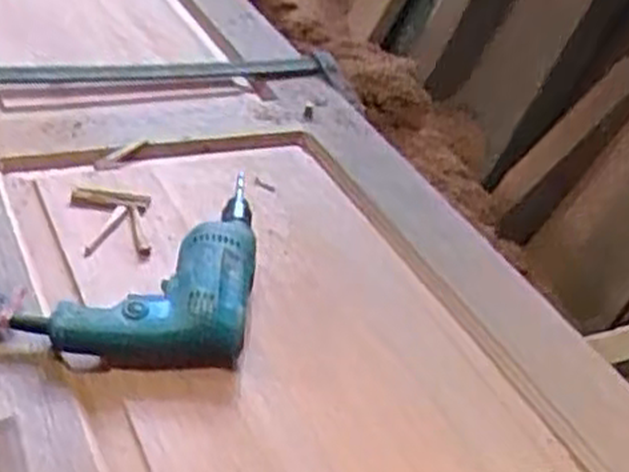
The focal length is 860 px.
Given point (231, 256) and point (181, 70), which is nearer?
point (231, 256)

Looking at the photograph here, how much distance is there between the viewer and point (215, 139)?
3.561 ft

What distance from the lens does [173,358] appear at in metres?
0.778

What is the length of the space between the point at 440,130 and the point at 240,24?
353 mm

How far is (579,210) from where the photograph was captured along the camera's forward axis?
1.513m

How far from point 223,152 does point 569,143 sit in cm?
66.5

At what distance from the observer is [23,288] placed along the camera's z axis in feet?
2.641

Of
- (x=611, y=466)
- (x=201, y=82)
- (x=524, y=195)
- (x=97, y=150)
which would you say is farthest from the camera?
(x=524, y=195)

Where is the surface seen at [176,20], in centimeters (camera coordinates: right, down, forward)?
(-22.4, -35.0, 140.0)

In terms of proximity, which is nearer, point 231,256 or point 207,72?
point 231,256

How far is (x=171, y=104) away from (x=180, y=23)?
30.5 centimetres

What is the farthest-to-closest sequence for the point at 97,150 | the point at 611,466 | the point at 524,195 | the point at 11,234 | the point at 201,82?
1. the point at 524,195
2. the point at 201,82
3. the point at 97,150
4. the point at 11,234
5. the point at 611,466

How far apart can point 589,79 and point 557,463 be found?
0.892 meters

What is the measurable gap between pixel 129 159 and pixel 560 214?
0.825m

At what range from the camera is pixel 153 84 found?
1145 millimetres

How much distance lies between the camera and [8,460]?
614 mm

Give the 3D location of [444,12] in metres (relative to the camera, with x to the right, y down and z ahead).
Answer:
(0.288, -0.495, 1.925)

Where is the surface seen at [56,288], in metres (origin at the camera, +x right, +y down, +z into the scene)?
(-0.248, 0.051, 0.823)

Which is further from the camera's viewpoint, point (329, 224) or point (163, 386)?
point (329, 224)

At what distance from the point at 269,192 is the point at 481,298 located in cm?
27.7

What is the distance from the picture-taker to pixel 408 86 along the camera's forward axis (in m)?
1.335

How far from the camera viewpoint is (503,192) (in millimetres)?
1464

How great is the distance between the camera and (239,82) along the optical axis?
3.845 ft
